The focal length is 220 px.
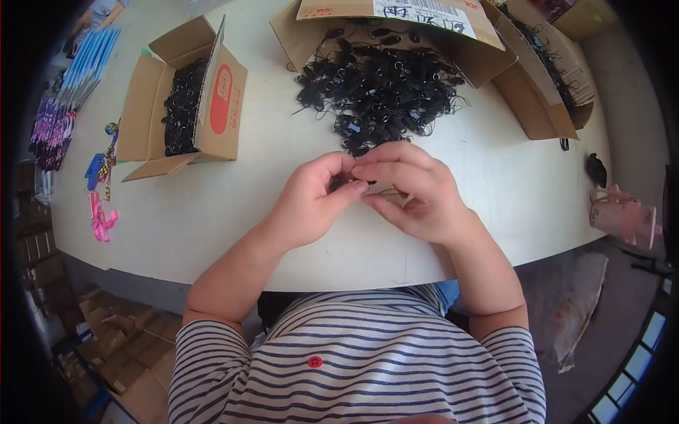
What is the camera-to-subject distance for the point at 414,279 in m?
0.292

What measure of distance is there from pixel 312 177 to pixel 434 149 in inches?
6.71

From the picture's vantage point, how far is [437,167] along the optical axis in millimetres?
171

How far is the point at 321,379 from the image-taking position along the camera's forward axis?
153 millimetres

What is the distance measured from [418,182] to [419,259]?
15.5 cm

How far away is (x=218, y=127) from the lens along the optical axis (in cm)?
20.6

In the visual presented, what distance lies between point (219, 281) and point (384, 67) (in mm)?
338

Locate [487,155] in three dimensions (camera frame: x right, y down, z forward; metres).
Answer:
(0.203, -0.086, 0.264)

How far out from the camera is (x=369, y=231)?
11.18 inches

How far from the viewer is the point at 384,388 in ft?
0.514

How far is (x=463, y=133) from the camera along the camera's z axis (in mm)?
262

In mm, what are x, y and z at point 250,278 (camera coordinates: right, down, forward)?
(-112, 73, 221)

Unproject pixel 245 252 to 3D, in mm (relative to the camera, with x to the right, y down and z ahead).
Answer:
(-106, 40, 206)

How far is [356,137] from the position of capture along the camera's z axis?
0.257m

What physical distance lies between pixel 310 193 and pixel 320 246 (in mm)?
110

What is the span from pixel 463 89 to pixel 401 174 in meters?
0.216

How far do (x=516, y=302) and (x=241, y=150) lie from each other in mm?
451

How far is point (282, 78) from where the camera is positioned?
254 millimetres
